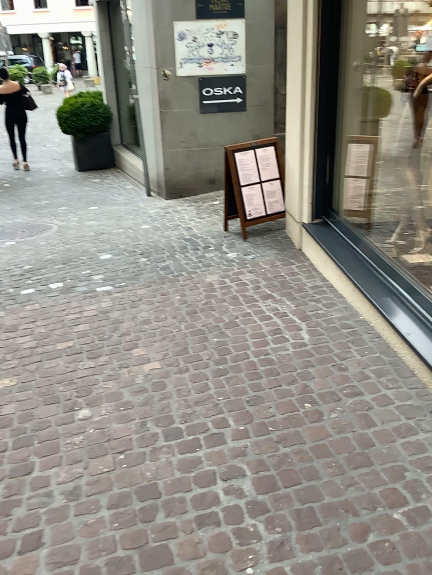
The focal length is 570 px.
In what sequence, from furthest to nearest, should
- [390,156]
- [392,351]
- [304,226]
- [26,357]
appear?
[304,226] > [390,156] > [26,357] > [392,351]

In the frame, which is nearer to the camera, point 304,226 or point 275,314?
point 275,314

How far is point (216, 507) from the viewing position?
83.7 inches

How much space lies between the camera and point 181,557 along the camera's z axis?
193 cm

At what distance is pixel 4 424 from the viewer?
2.77 metres

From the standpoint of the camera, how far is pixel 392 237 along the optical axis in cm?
388

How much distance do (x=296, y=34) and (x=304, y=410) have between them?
289cm

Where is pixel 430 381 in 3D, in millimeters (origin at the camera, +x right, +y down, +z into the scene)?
(1012, 443, 2699)

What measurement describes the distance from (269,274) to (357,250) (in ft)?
2.57

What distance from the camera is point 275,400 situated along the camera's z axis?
2746 mm

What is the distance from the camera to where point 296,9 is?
407 centimetres

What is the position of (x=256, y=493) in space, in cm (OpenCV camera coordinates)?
(15, 77, 217)

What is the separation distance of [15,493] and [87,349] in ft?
4.07

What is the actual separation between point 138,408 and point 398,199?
2.77 meters

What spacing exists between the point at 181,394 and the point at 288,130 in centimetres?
259

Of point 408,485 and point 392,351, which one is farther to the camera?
point 392,351

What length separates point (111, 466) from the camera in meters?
2.38

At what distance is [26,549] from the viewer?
2.01m

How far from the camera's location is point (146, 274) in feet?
15.2

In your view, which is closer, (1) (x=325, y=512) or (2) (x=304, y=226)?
(1) (x=325, y=512)

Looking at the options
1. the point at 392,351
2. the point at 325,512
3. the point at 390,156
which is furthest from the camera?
the point at 390,156

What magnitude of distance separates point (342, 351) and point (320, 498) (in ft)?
3.72

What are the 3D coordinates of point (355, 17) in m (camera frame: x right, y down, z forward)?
(1.00, -1.94, 4.00)
